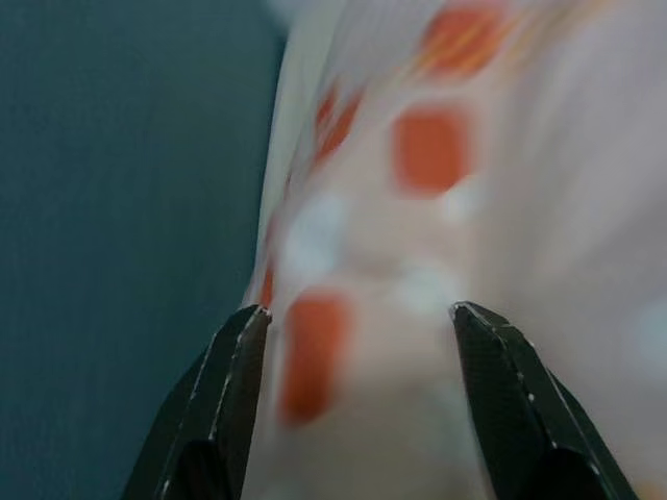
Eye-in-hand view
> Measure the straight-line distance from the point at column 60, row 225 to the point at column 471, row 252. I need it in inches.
8.6 in
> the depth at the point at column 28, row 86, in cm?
23.8 cm
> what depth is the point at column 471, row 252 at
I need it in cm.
12.2 cm
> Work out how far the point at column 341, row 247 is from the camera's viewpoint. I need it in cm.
12.7 cm
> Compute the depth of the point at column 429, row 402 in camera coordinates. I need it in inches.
4.0 in
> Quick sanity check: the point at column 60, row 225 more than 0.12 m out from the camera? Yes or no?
yes
